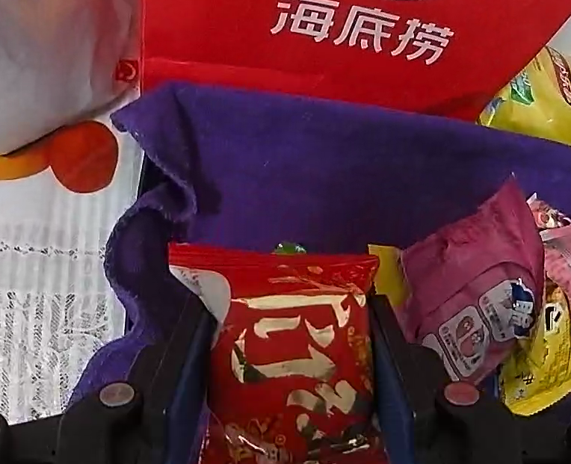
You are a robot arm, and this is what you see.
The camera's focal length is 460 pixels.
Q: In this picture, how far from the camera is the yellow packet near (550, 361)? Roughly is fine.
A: ~21 centimeters.
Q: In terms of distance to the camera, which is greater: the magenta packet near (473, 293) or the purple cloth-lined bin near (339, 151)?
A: The purple cloth-lined bin.
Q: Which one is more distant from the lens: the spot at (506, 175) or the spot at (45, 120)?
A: The spot at (506, 175).
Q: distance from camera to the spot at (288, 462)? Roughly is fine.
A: ~9 centimeters.
